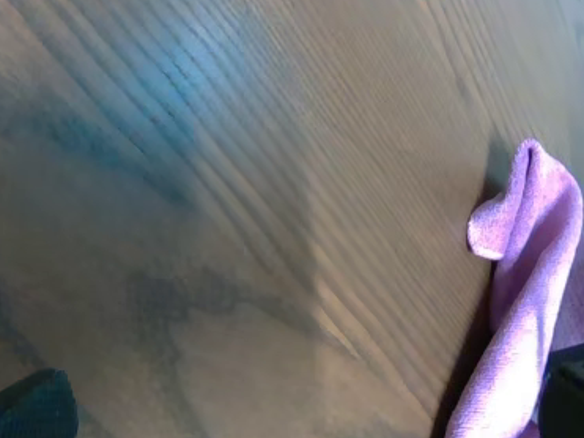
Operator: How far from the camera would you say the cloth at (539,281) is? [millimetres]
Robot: 290 mm from the camera.
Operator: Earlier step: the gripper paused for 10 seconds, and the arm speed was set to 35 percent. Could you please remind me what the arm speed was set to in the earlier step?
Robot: The arm speed was set to 35 percent.
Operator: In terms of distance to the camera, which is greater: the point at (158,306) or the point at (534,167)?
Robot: The point at (534,167) sits farther back.
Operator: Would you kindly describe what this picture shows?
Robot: The picture shows a close view of a brown wood-grain surface with a crumpled purple cloth on the right and dark gripper parts at the lower corners.
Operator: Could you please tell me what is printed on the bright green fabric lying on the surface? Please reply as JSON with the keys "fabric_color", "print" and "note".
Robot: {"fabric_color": "purple", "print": null, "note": "The fabric is purple rather than bright green, and no print is visible on it."}
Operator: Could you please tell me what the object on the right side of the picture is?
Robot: It is a soft, crumpled piece of purple cloth.
